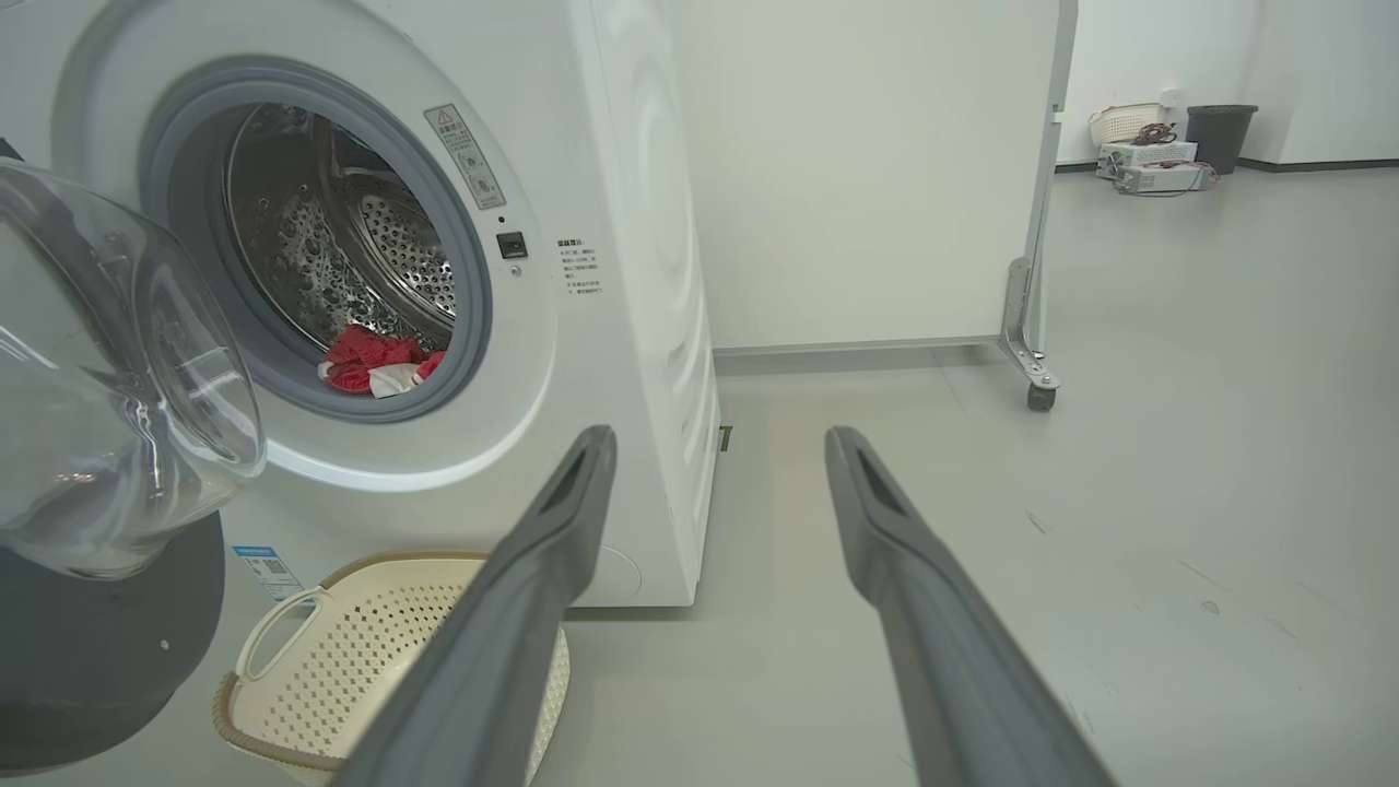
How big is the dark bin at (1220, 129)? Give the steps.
Physical size ~ 24.3 cm
Endpoints: (1216, 170), (1223, 105)
Size in the image = sqrt((1223 - 1216)**2 + (170 - 105)**2) = 65 px
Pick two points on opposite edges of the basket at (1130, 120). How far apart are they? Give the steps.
Physical size ~ 27.6 cm
Endpoints: (1090, 131), (1159, 113)
Size in the image = sqrt((1159 - 1090)**2 + (131 - 113)**2) = 71 px
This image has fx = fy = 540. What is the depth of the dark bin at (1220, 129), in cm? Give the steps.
Depth = focal length * physical size / size in the image = 540 * 24.3 / 65 = 201.9 cm
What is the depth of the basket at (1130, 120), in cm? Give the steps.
Depth = focal length * physical size / size in the image = 540 * 27.6 / 71 = 209.9 cm
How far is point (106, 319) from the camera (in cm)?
32.6
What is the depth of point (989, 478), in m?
0.793
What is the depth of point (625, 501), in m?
0.548
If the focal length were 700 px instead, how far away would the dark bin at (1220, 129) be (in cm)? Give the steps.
Depth = focal length * physical size / size in the image = 700 * 24.3 / 65 = 261.7 cm
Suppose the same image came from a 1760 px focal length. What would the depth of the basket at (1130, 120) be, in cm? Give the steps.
Depth = focal length * physical size / size in the image = 1760 * 27.6 / 71 = 684.2 cm
